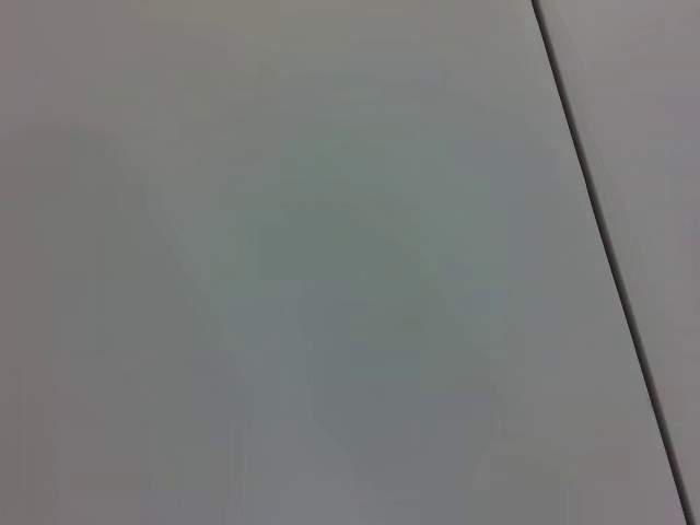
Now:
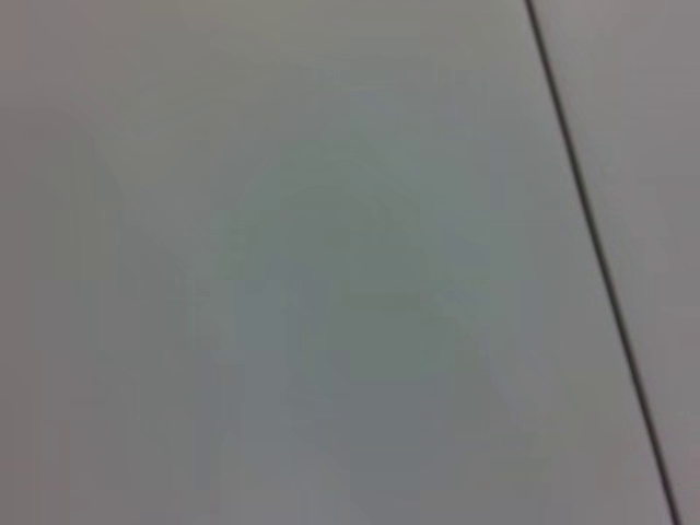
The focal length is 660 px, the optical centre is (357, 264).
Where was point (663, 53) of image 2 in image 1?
[674, 74]
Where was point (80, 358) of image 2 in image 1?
[108, 368]
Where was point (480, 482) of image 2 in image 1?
[494, 493]
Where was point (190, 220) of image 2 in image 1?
[214, 236]
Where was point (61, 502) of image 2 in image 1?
[89, 508]
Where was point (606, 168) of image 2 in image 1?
[618, 187]
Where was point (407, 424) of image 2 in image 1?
[423, 436]
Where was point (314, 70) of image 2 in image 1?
[334, 92]
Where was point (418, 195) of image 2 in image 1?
[434, 212]
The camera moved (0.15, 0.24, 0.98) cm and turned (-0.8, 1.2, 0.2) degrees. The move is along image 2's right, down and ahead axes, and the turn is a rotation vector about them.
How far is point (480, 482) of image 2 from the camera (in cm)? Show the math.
In image 1: (494, 493)
Lens distortion: small
Without the rotation = (494, 493) rotated by (0.8, -1.2, -0.2) degrees = (480, 481)
Disparity in y = 481 − 482 = -1 px, too small to triangulate
Estimated depth ≈ 28.2 cm
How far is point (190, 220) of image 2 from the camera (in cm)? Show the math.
In image 1: (214, 236)
Lens distortion: small
Without the rotation = (214, 236) rotated by (0.8, -1.2, -0.2) degrees = (199, 227)
Disparity in x = 199 − 190 = 9 px, too small to triangulate
Estimated depth ≈ 30.3 cm
